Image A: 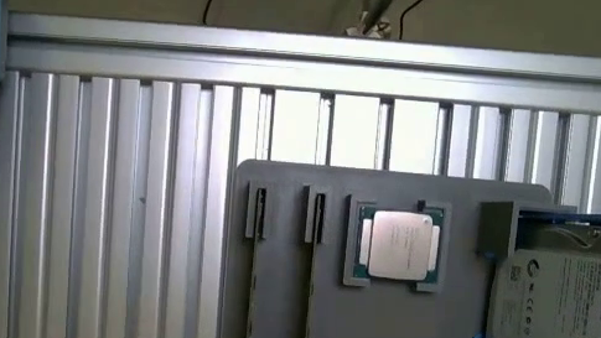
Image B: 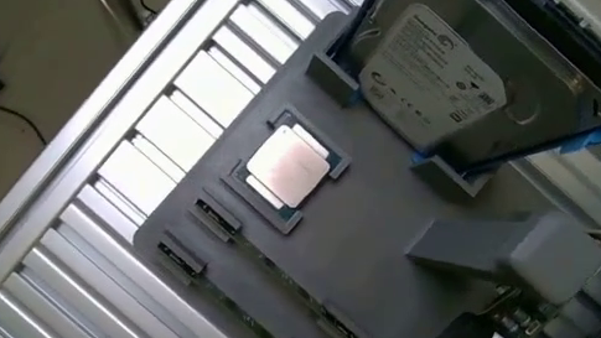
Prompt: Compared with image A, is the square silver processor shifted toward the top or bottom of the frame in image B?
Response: Top.

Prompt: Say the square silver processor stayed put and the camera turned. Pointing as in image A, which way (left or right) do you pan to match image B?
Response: Right.

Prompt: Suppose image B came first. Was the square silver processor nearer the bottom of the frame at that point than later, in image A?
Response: No.

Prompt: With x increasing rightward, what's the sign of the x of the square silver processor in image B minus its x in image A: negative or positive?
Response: Negative.

